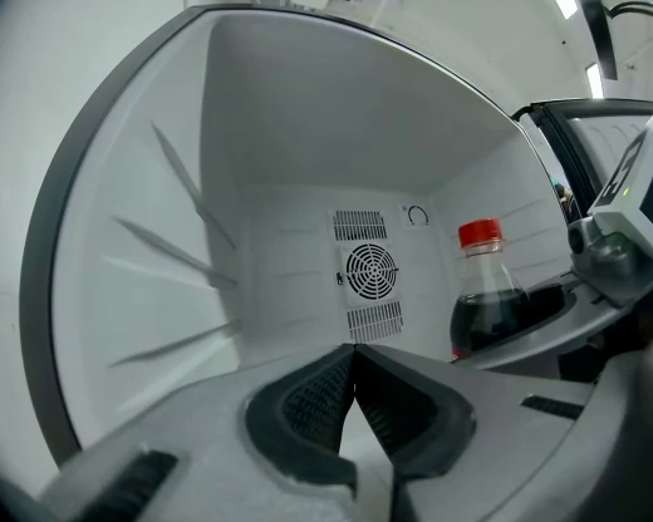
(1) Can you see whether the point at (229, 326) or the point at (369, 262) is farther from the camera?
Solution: the point at (369, 262)
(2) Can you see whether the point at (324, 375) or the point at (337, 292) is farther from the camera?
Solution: the point at (337, 292)
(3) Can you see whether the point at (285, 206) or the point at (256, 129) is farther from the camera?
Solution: the point at (285, 206)
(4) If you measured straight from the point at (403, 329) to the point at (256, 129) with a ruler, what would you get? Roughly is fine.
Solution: about 319mm
